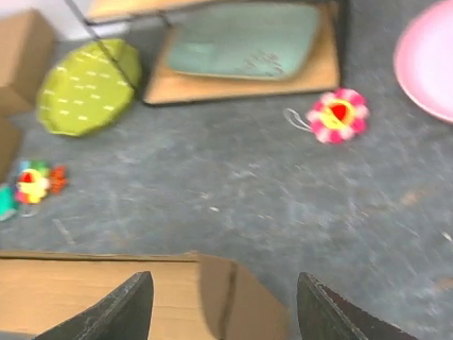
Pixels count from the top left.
| finger-to-paper box at (213, 311) gap | 121 mm |
